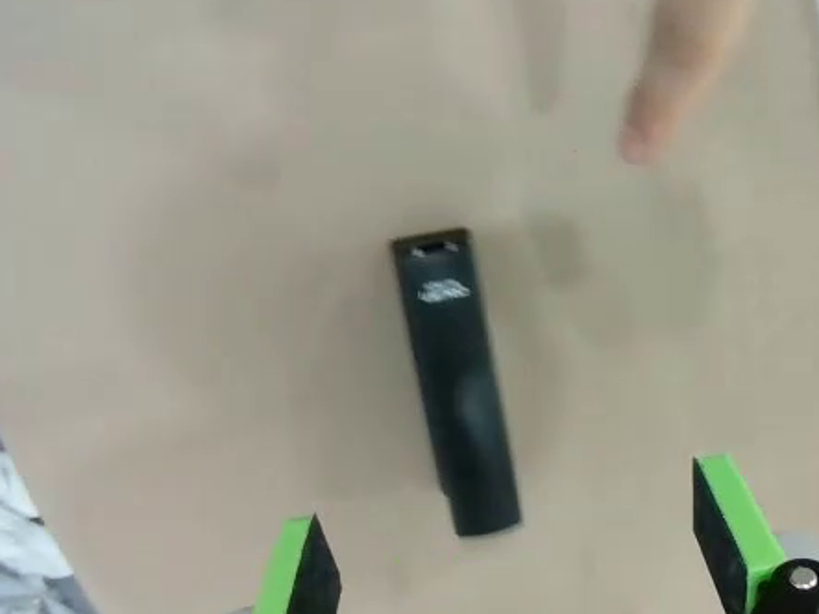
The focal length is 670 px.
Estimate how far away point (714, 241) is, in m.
0.294
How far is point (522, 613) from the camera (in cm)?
33.8
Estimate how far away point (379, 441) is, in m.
0.294
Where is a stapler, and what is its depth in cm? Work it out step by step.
Location: (455, 405)
Edges: (428, 234), (489, 535)
Apparent size = sqrt((489 - 428)^2 + (535 - 234)^2) = 307 px
Real size: about 11.9 cm
Depth = focal length * real size / apparent size = 670 * 11.9 / 307 = 26.0 cm
